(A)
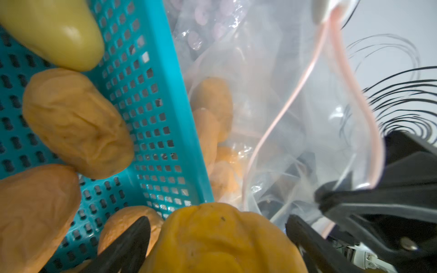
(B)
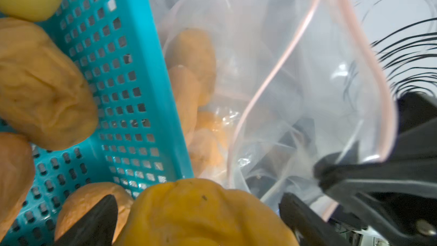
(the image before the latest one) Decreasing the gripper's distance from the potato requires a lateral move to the left.
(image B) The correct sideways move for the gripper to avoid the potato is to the right.
